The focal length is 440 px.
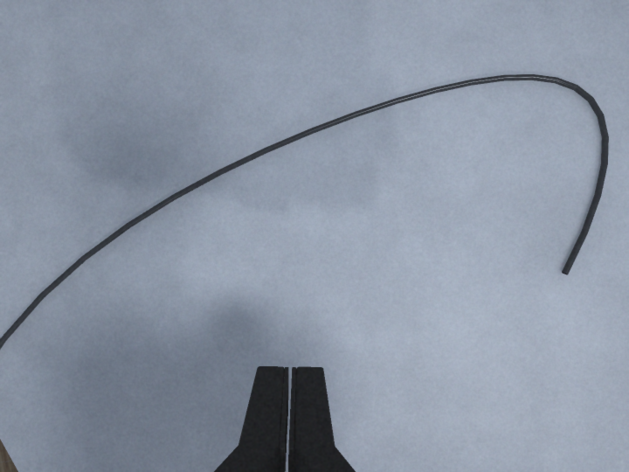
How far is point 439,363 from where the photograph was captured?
0.217 metres

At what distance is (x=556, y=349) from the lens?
0.701ft

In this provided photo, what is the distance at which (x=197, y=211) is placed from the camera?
9.24 inches

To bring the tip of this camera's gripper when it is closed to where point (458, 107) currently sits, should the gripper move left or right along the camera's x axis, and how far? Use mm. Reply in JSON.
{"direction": "right", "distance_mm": 84}

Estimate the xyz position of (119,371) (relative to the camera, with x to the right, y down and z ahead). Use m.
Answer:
(-0.102, 0.071, 0.227)

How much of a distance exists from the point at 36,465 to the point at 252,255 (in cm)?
15.5

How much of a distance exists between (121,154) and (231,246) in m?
0.081

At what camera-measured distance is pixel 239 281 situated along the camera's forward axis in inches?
9.00

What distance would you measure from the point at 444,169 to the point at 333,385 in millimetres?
125

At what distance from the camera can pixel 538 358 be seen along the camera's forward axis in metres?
0.214

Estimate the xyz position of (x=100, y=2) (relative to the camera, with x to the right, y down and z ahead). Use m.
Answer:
(-0.124, -0.136, 0.253)

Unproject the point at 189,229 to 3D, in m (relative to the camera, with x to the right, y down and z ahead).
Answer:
(-0.067, -0.004, 0.234)

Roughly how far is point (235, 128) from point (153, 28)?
0.255 feet

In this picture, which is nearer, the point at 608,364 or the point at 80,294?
the point at 608,364

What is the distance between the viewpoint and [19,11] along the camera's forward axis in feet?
0.841

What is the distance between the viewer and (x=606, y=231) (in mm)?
218

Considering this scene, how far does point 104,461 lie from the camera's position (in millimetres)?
223

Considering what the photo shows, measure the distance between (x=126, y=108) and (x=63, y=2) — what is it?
7.8 centimetres

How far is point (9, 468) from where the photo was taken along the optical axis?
22.8 cm

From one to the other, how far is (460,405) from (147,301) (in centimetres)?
16.8

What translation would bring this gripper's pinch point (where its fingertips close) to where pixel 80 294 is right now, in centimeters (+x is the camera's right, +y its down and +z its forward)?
(-11.7, -1.9, 9.1)

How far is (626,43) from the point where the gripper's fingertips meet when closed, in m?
0.244
